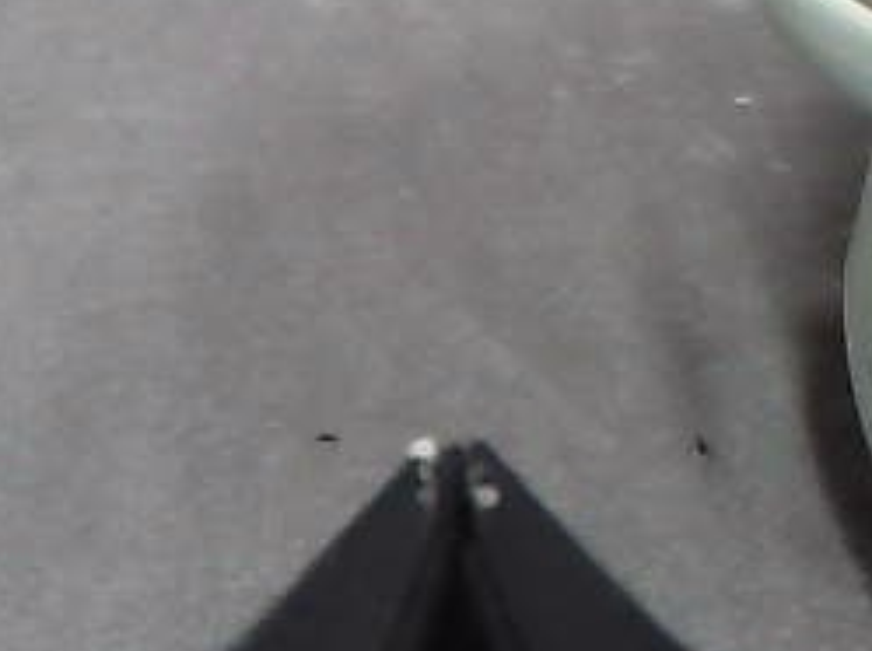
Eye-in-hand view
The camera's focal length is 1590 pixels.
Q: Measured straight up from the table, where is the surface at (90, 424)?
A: about 0.0 in
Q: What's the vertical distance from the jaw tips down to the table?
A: about 4.6 in
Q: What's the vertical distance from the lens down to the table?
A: about 8.4 in
